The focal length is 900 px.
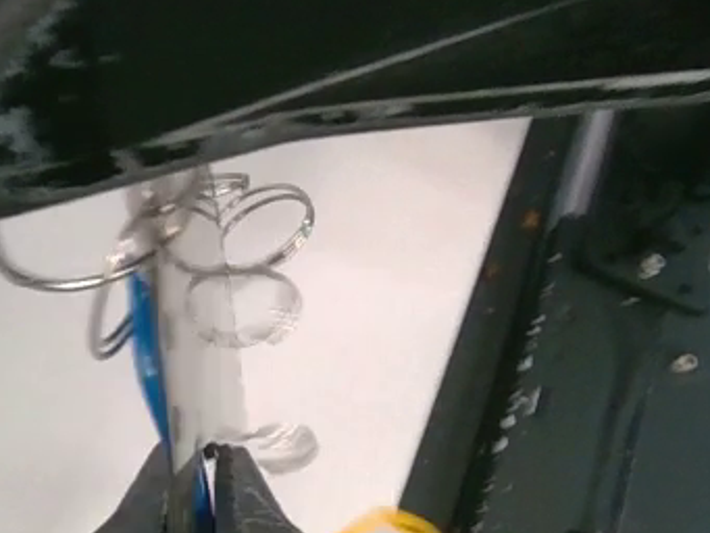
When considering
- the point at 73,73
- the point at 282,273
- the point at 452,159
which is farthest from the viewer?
the point at 452,159

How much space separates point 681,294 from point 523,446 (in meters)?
0.13

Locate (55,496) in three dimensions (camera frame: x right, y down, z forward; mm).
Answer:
(-126, 96, 355)

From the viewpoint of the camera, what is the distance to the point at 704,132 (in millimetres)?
502

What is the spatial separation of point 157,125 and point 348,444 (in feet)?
1.14

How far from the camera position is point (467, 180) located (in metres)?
0.51

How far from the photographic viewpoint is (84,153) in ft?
0.23

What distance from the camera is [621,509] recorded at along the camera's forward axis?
42.0 centimetres

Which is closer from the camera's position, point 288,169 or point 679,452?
point 679,452

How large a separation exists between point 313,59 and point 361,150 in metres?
0.42

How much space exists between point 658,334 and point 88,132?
44.5 cm

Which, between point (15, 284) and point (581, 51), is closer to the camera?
point (581, 51)

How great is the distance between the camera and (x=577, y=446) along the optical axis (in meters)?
0.43

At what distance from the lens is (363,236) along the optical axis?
46.9 centimetres

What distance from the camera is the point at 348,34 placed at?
0.08 metres

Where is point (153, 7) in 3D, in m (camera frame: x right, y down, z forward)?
(-0.015, -0.019, 0.067)

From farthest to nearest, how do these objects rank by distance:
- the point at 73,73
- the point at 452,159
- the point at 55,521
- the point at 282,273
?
1. the point at 452,159
2. the point at 282,273
3. the point at 55,521
4. the point at 73,73

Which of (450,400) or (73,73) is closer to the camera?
(73,73)

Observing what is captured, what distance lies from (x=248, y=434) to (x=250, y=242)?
0.10 m

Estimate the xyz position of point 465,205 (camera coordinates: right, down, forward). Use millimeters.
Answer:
(56, -31, 499)

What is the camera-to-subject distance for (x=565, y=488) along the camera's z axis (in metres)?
0.42

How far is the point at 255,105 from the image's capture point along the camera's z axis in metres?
0.08

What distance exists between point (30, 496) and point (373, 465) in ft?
0.50
